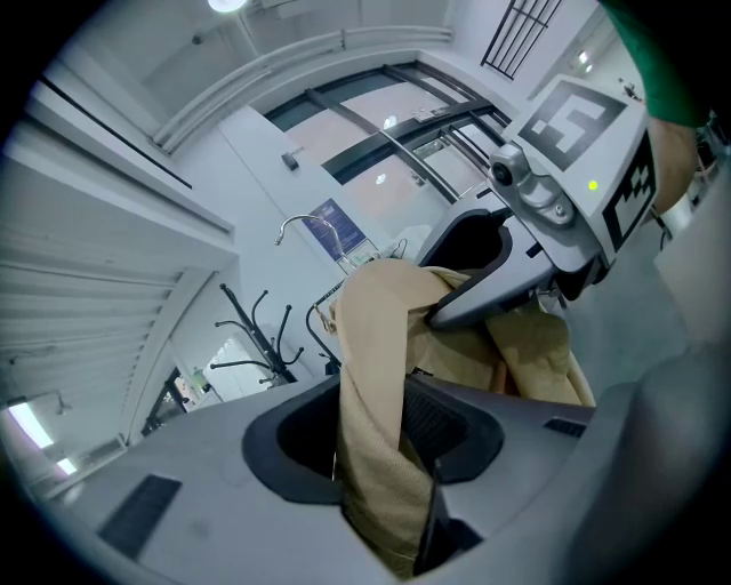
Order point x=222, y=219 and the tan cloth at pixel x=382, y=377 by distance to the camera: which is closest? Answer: The tan cloth at pixel x=382, y=377
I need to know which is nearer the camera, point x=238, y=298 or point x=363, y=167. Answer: Point x=238, y=298
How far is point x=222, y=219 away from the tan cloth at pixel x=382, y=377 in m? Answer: 1.73m
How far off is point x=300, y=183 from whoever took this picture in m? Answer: 1.29m
